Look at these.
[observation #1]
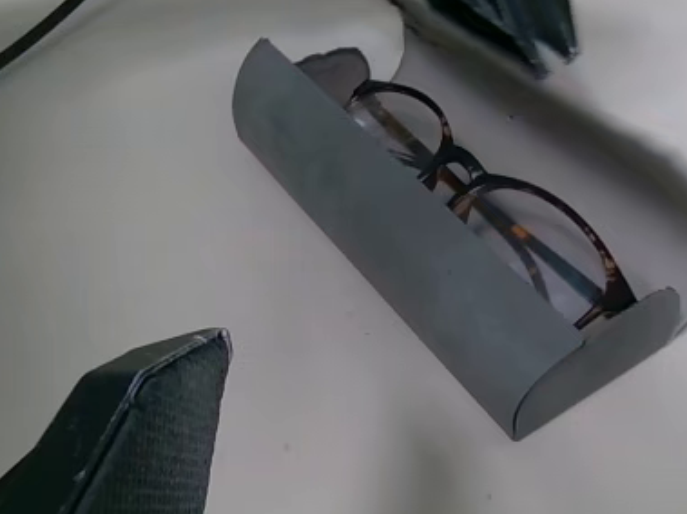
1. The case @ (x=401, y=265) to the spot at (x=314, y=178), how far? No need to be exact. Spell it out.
four centimetres
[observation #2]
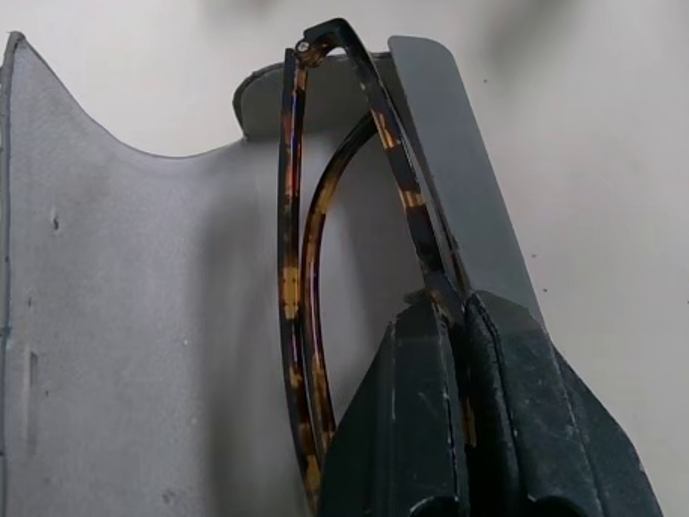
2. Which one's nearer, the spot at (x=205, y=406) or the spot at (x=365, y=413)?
the spot at (x=365, y=413)
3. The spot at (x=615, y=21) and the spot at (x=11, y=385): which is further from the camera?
the spot at (x=615, y=21)
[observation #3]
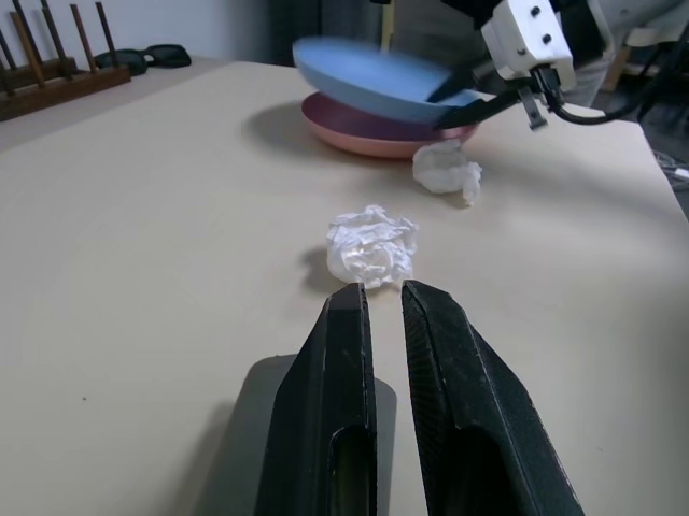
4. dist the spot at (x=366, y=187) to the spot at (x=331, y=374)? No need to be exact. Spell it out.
thirty centimetres
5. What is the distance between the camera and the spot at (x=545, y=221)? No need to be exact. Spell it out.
thirty-two centimetres
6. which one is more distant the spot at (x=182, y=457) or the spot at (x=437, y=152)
the spot at (x=437, y=152)
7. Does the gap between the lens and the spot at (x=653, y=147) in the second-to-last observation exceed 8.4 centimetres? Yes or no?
yes
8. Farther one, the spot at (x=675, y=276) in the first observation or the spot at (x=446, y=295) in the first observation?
the spot at (x=675, y=276) in the first observation
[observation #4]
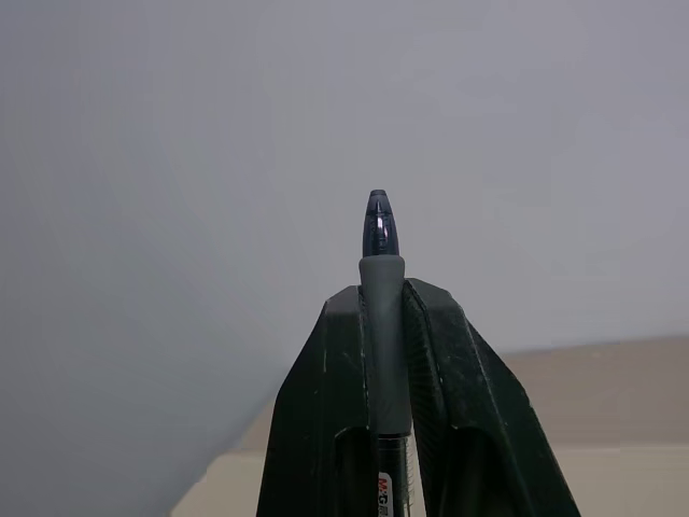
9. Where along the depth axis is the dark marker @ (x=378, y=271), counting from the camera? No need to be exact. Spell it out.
ten centimetres
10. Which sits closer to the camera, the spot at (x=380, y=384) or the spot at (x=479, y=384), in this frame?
the spot at (x=479, y=384)
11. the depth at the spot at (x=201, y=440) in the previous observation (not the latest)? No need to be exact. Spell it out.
seventeen centimetres
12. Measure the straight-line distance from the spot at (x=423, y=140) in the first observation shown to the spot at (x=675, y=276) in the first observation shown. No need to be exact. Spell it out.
eleven centimetres
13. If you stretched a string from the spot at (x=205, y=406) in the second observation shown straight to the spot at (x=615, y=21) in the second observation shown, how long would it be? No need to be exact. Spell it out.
sixteen centimetres
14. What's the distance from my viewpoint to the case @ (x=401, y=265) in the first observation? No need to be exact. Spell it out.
twenty centimetres
